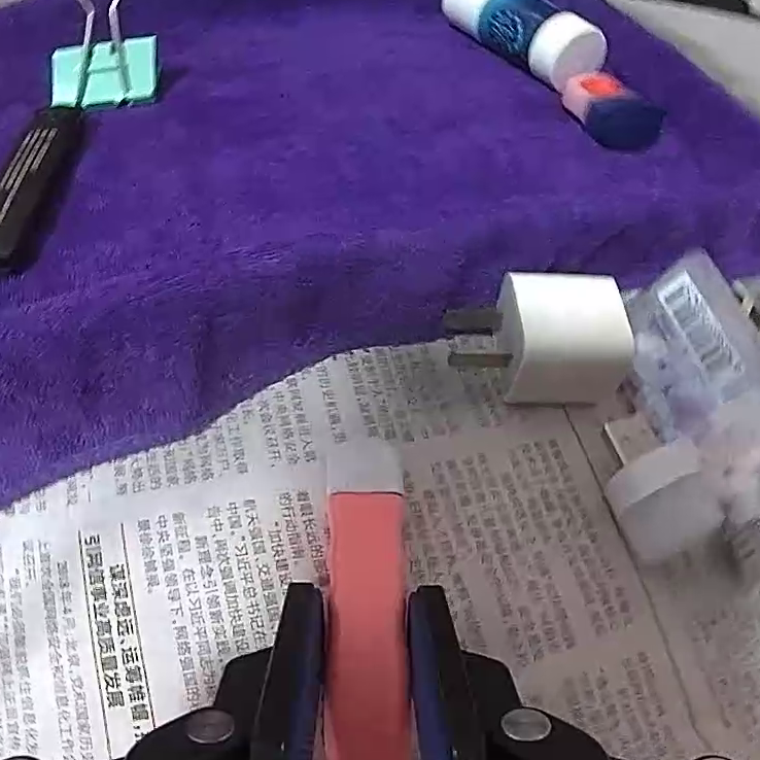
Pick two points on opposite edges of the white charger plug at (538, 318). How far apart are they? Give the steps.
Actual size ≈ 3.2 cm
Edges: (537, 402), (540, 273)
Apparent size = √((540 − 537)² + (402 − 273)²) = 129 px
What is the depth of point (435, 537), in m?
0.139
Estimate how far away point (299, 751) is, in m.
0.078
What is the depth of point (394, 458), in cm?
13.8
